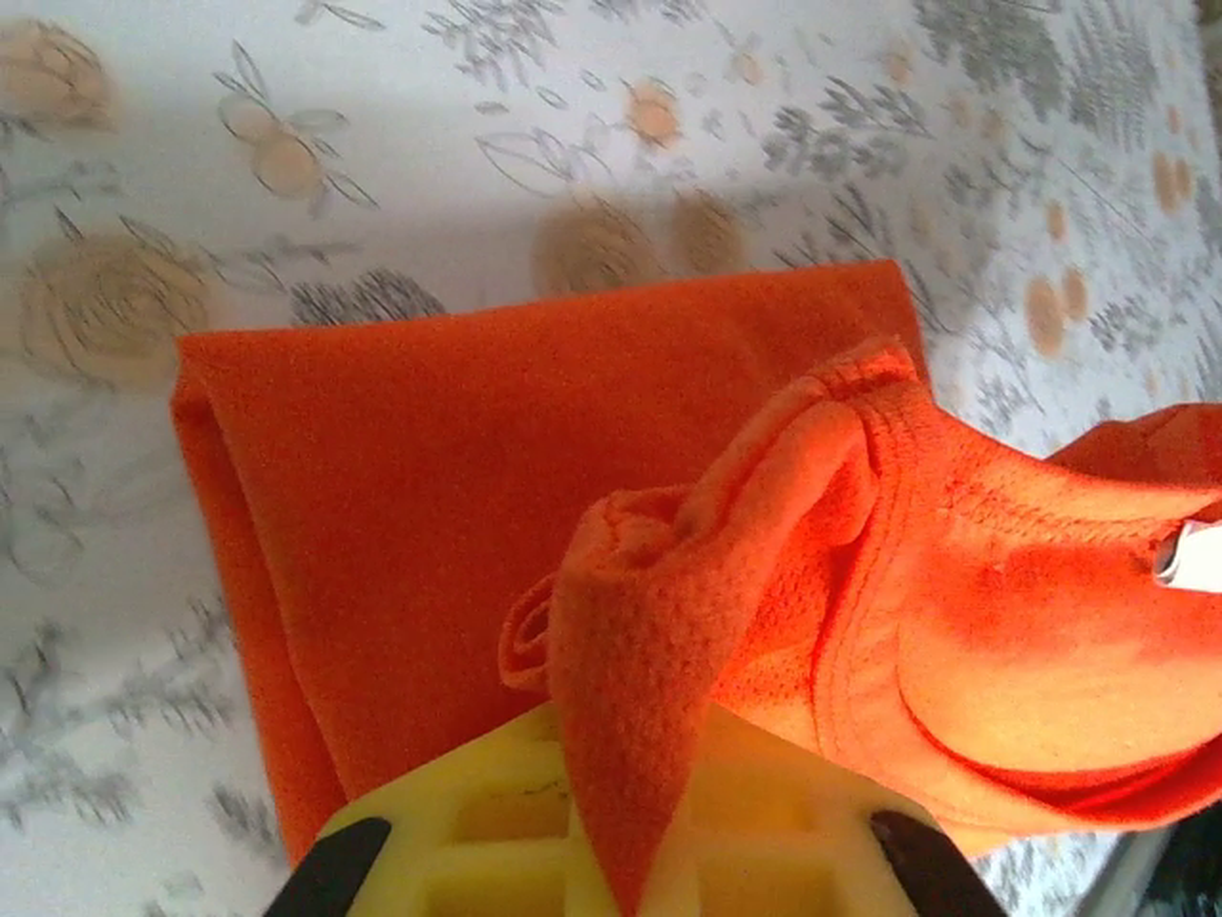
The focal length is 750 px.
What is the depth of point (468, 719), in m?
0.12
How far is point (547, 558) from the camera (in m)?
0.14
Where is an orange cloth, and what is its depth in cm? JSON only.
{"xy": [927, 602], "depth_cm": 10.6}
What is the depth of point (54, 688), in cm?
11.9
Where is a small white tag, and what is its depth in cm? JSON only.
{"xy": [1190, 568], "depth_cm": 11.7}
